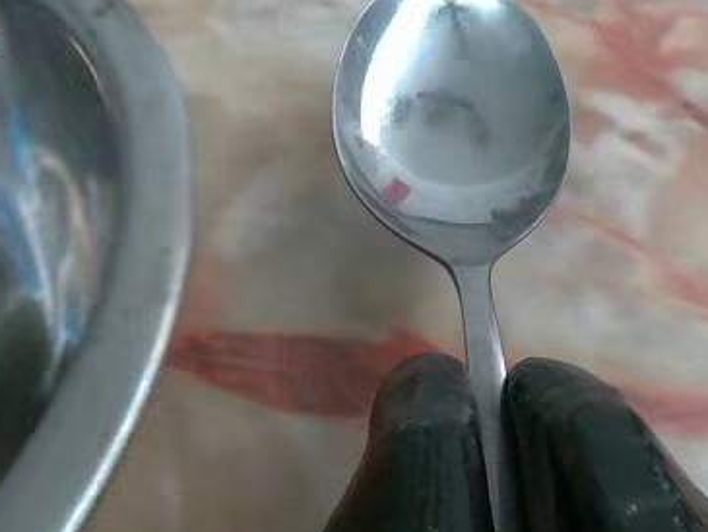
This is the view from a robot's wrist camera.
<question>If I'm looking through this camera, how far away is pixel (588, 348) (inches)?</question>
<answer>5.2 inches.</answer>
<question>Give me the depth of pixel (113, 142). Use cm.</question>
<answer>9.9 centimeters.</answer>
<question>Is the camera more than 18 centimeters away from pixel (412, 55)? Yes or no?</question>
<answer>No.</answer>
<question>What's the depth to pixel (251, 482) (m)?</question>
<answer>0.115 meters.</answer>
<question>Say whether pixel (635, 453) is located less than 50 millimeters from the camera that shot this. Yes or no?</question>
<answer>No.</answer>
